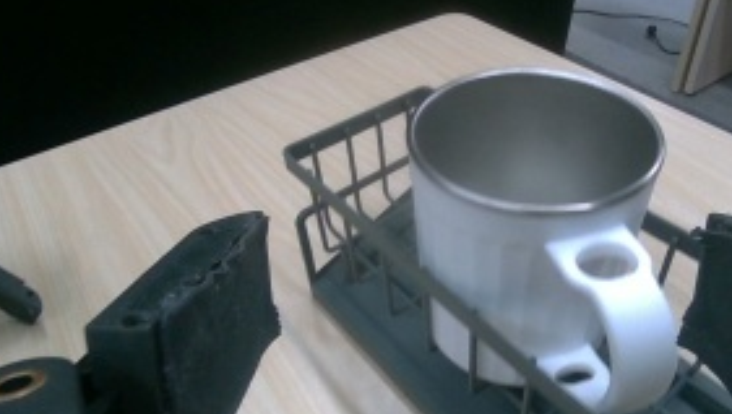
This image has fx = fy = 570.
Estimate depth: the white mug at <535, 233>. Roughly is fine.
0.16 meters
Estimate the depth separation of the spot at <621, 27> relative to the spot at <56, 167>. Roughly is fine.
1.54 meters
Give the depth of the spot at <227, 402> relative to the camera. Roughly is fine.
0.08 meters
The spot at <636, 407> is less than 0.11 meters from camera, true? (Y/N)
N
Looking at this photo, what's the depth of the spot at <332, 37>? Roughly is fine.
1.12 meters
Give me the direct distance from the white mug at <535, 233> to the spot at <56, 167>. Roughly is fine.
0.42 meters
